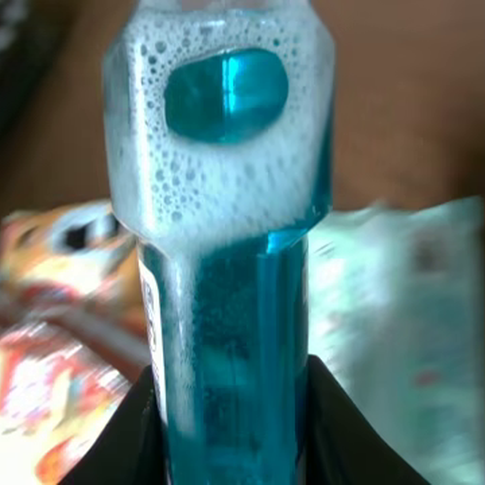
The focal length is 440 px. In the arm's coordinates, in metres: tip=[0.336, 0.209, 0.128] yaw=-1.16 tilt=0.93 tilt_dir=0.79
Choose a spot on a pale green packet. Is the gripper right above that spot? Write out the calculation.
Pale green packet: at (396, 298)
Where the gripper would land: (346, 417)
Offset right in the picture: about 0.031 m
Offset up in the picture: about 0.053 m
Picture right, in the arm's axes = (cos(yaw), sin(yaw)) = (cos(-1.16), sin(-1.16)) = (0.399, -0.917)
Picture up, in the arm's axes = (-sin(yaw), cos(yaw)) = (0.917, 0.399)
Move = offset right * picture right + offset up * picture up = 0.031 * (0.399, -0.917) + 0.053 * (0.917, 0.399) = (0.061, -0.007) m
Target = tip + move = (0.336, 0.209) + (0.061, -0.007) = (0.397, 0.202) m
Distance to move = sqrt(0.061^2 + (-0.007)^2) = 0.061 m
Lined up (within 0.02 m)? 0.061 >= 0.02, so no
